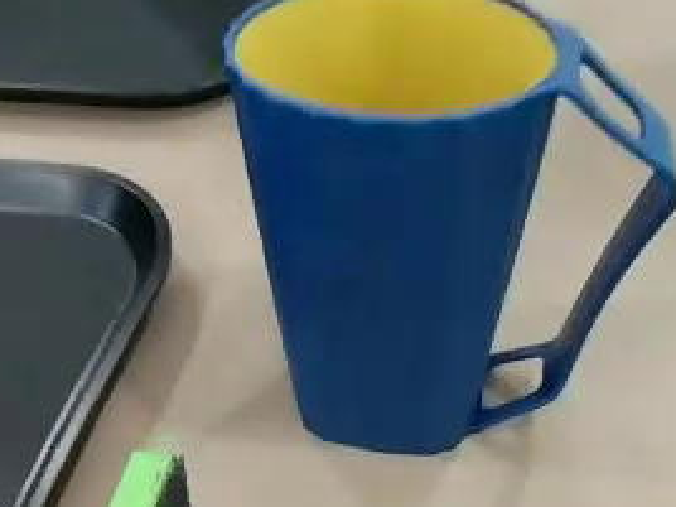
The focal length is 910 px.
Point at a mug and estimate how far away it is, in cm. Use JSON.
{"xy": [409, 225], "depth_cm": 19.4}
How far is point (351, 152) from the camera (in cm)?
18.1
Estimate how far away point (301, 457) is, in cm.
24.8
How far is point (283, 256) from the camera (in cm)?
21.2
